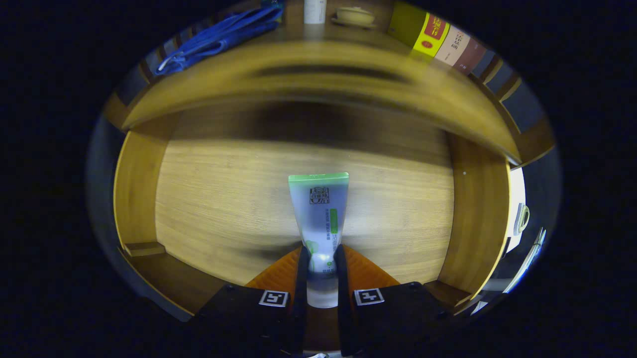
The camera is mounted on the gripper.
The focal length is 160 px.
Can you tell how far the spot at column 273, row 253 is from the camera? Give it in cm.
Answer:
It's 16.2 centimetres away.
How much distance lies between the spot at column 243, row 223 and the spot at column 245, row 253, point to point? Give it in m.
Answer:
roughly 0.044 metres
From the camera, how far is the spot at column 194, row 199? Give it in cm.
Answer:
Maybe 14.9 centimetres.
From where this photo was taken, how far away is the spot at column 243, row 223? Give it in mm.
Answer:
I'd estimate 157 millimetres.
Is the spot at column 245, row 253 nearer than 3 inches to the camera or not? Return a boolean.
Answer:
False
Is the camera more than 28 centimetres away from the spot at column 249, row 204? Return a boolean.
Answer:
False
